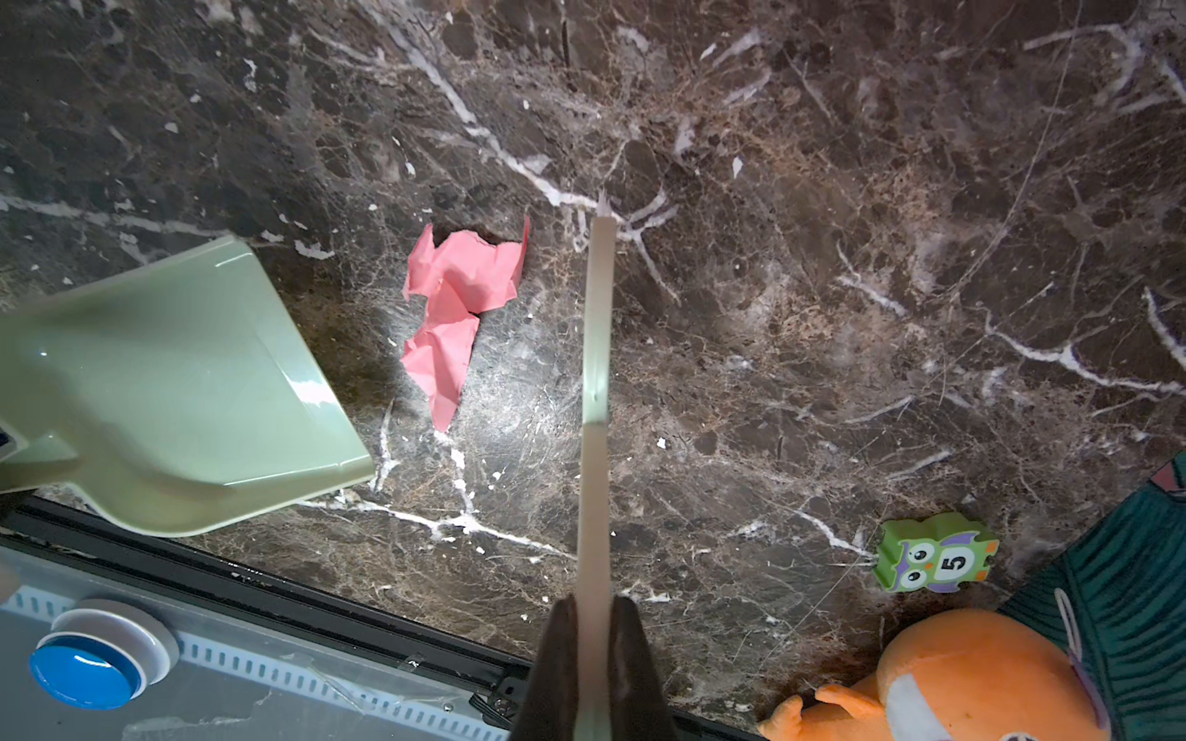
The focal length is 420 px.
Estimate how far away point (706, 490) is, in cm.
29.3
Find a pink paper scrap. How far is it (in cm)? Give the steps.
Position in the image: (467, 271)
Endpoints: (434, 425), (471, 231)
Size in the image = sqrt((471 - 434)**2 + (425 - 231)**2) = 197 px
Real size ~ 11.8 cm
Distance from the camera = focal length * real size / size in the image = 420 * 11.8 / 197 = 25.2 cm
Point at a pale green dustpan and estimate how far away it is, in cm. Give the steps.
Position in the image: (170, 405)
Endpoints: (117, 276), (204, 531)
Size in the image = sqrt((204 - 117)**2 + (531 - 276)**2) = 269 px
Real size ~ 12.7 cm
Distance from the camera = focal length * real size / size in the image = 420 * 12.7 / 269 = 19.8 cm
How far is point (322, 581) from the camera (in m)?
0.329
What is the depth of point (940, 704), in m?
0.276
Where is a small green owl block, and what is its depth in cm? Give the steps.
Position in the image: (933, 554)
Endpoints: (937, 515), (937, 591)
Size in the image = 591 - 515 = 76 px
Real size ~ 5.3 cm
Distance from the camera = focal length * real size / size in the image = 420 * 5.3 / 76 = 29.3 cm
